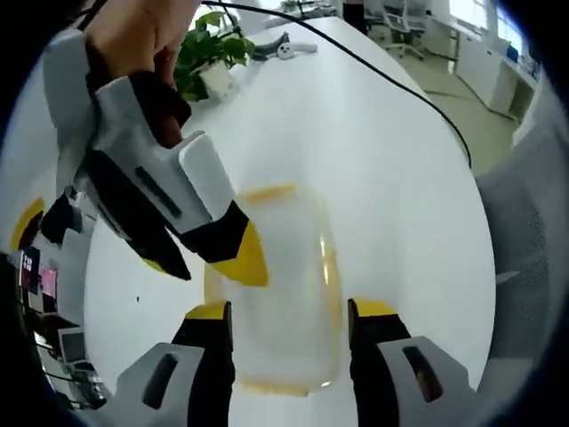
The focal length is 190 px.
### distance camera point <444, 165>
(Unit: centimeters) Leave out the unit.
19.9

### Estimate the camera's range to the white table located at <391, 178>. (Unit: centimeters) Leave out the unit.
21.7

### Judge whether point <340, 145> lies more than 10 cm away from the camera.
Yep.

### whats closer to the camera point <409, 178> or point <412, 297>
point <412, 297>

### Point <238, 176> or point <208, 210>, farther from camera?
point <238, 176>

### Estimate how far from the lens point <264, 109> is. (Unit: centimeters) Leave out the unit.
35.6

